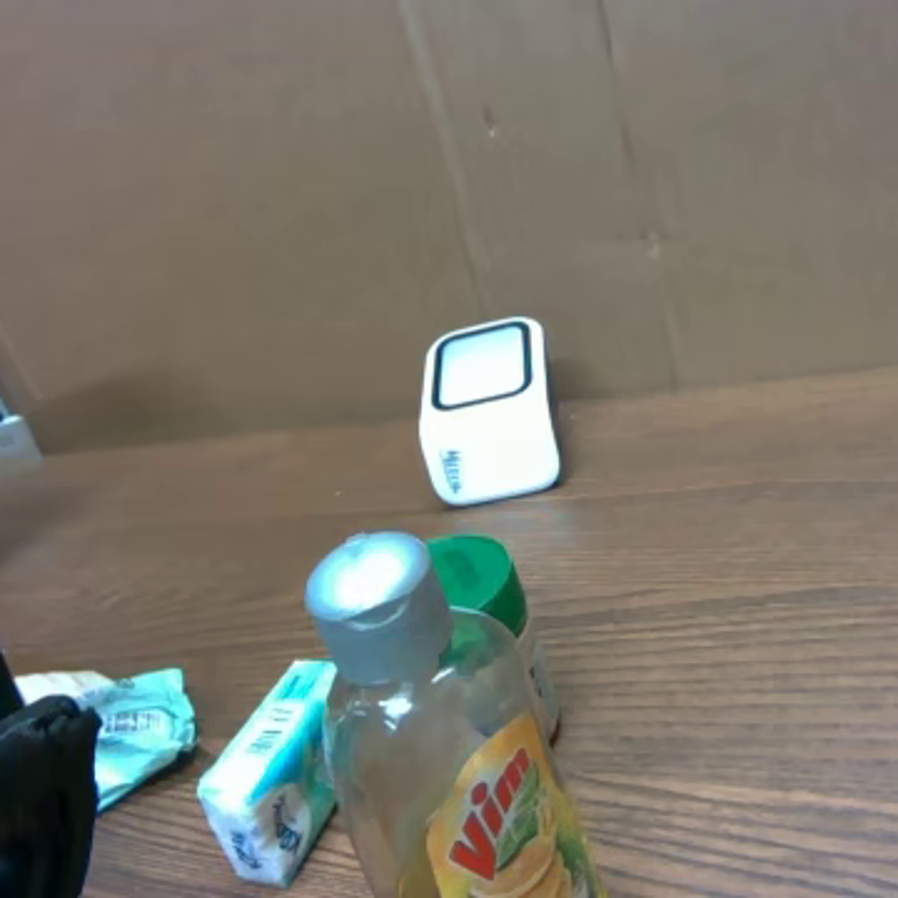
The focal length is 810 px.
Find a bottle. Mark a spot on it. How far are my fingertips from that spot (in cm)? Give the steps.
Where the fingertips would meet: at (525, 741), depth: about 9.5 cm
Bottle: at (465, 826), depth: about 19.8 cm
Ahead = object depth - fingertip depth = 19.8 - 9.5 = 10.3 cm
Right of the fingertips: about -1.5 cm
Down from the fingertips: about 5.9 cm
Straight-line distance = sqrt(ahead^2 + right^2 + down^2) = sqrt(10.3^2 + (-1.5)^2 + 5.9^2) = 12.0 cm
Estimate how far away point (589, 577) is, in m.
0.44
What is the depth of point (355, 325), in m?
0.72
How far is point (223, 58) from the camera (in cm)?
64.3
